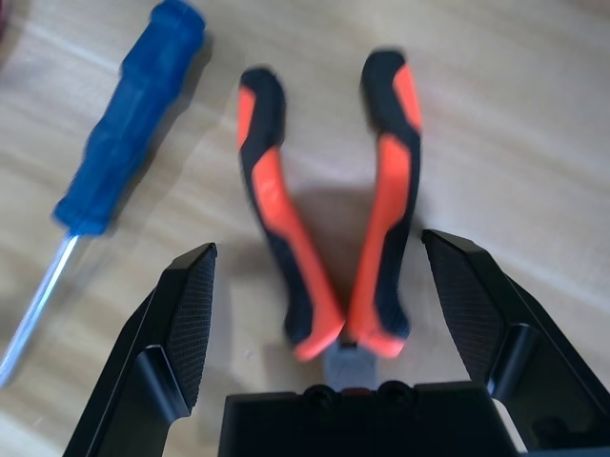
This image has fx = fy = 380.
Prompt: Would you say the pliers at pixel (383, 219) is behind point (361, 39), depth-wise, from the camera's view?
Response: No.

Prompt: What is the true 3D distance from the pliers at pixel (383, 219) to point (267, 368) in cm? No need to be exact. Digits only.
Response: 8

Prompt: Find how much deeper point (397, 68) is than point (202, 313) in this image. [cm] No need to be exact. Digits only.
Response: 2

